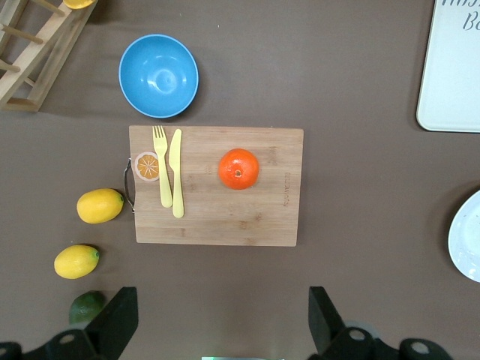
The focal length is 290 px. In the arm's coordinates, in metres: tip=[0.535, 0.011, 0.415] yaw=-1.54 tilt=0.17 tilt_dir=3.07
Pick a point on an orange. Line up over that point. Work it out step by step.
Orange: pixel (238, 168)
Spot straight below the gripper: (239, 168)
Error right in the picture ≈ -0.002 m
Error up in the picture ≈ 0.000 m
Picture right, in the arm's axes = (cos(yaw), sin(yaw)) = (cos(-1.54), sin(-1.54)) = (0.031, -1.000)
Picture up, in the arm's axes = (-sin(yaw), cos(yaw)) = (1.000, 0.031)
Move = error right × picture right + error up × picture up = -0.002 × (0.031, -1.000) + 0.000 × (1.000, 0.031) = (0.000, 0.002) m
Target = tip + move = (0.535, 0.011) + (0.000, 0.002) = (0.535, 0.013) m
Distance to move = √(0.000² + 0.002²) = 0.002 m
Lined up before moving (within 0.02 m)? 0.002 < 0.02, so yes
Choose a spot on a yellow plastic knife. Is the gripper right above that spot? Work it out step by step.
Yellow plastic knife: pixel (174, 157)
Spot straight below the gripper: (239, 168)
Error right in the picture ≈ -0.126 m
Error up in the picture ≈ 0.013 m
Picture right, in the arm's axes = (cos(yaw), sin(yaw)) = (cos(-1.54), sin(-1.54)) = (0.031, -1.000)
Picture up, in the arm's axes = (-sin(yaw), cos(yaw)) = (1.000, 0.031)
Move = error right × picture right + error up × picture up = -0.126 × (0.031, -1.000) + 0.013 × (1.000, 0.031) = (0.009, 0.126) m
Target = tip + move = (0.535, 0.011) + (0.009, 0.126) = (0.544, 0.137) m
Distance to move = √(0.009² + 0.126²) = 0.126 m
Lined up (within 0.02 m)? 0.126 ≥ 0.02, so no
